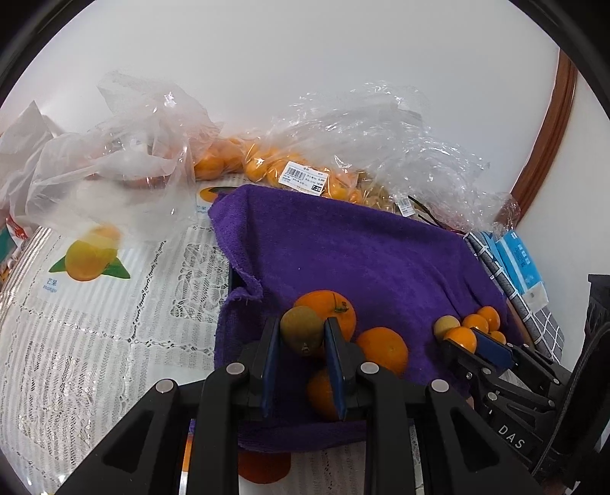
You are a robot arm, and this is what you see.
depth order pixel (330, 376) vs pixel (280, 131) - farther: pixel (280, 131)
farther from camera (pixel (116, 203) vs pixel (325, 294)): pixel (116, 203)
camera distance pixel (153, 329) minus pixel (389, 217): -138 mm
